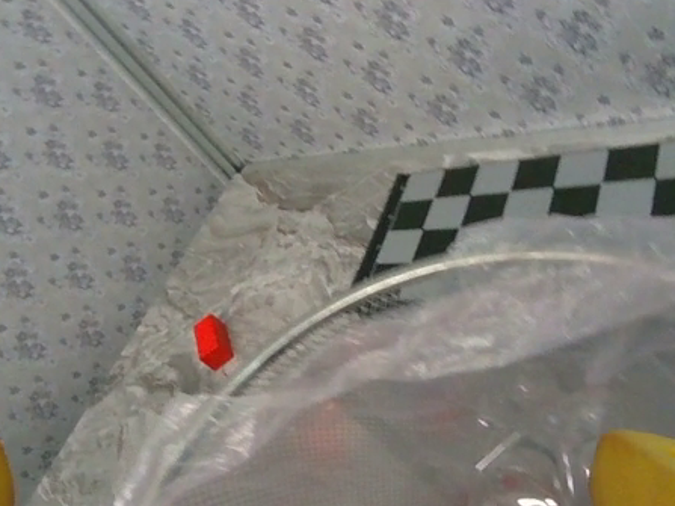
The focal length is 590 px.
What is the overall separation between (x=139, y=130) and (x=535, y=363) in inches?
32.05

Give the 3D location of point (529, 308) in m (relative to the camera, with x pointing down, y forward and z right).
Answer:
(0.018, 0.194, 0.061)

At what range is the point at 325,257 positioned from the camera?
706mm

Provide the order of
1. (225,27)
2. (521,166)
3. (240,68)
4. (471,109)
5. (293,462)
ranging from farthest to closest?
(240,68), (225,27), (471,109), (521,166), (293,462)

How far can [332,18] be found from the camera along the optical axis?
653mm

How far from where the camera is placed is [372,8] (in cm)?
62.0

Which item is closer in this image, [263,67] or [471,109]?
[471,109]

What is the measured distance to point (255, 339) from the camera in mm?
683

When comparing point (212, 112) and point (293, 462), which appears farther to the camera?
point (212, 112)

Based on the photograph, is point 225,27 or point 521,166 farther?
point 225,27

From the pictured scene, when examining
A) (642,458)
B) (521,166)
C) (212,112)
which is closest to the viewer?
(642,458)

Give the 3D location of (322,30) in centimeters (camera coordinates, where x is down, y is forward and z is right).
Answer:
(-25.6, 67.5, -1.8)

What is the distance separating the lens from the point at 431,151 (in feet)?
2.422

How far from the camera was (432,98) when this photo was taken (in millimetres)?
695

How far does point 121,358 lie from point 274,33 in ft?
1.585

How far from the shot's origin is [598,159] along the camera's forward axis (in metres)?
0.524

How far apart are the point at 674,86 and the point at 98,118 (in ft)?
2.348

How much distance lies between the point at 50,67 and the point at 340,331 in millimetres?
733

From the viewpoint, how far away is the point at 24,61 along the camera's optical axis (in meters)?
0.753

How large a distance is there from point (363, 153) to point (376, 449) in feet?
2.001

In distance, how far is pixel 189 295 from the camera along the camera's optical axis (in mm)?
814

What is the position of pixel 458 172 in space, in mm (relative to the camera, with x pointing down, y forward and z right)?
(-82, 609, 122)

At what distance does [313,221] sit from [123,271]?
321mm
